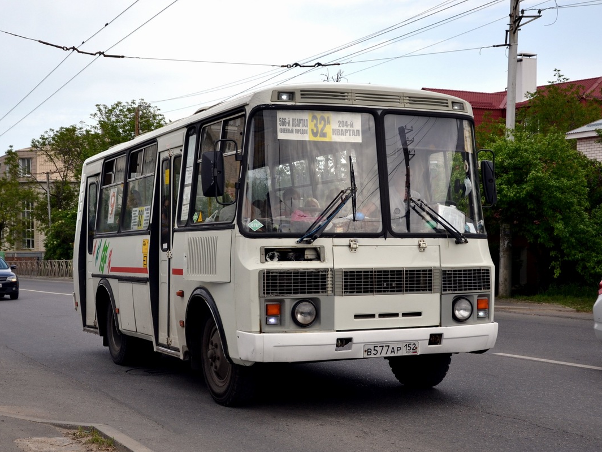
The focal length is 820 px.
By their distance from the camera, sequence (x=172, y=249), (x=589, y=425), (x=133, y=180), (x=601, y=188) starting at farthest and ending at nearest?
(x=601, y=188)
(x=133, y=180)
(x=172, y=249)
(x=589, y=425)

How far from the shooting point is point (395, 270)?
7.25 m

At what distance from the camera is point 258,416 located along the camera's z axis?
7370 mm

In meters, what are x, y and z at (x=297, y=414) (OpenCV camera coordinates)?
(-0.04, 1.71, 7.45)

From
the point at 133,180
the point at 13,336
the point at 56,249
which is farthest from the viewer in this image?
the point at 56,249

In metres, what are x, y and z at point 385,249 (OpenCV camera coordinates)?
(0.75, 0.21, 7.25)

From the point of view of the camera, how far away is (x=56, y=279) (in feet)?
181

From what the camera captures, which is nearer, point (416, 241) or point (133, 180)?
point (416, 241)

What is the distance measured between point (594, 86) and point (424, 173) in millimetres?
42306

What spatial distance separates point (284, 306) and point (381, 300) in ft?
2.89

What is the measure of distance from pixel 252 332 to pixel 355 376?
3.01 meters

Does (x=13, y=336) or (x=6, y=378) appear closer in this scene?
(x=6, y=378)

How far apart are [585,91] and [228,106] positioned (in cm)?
3792

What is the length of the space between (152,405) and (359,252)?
2.69 meters

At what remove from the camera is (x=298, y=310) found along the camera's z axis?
6.93 metres

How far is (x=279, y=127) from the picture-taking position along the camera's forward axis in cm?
725

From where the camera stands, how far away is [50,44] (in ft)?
70.0

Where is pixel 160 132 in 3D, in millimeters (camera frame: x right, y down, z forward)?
(-1637, -1089, 9583)

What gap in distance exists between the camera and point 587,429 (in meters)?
6.59

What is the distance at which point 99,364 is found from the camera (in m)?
11.3

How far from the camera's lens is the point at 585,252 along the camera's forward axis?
65.4ft

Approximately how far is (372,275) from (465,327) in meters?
1.02

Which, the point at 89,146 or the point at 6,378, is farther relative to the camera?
the point at 89,146
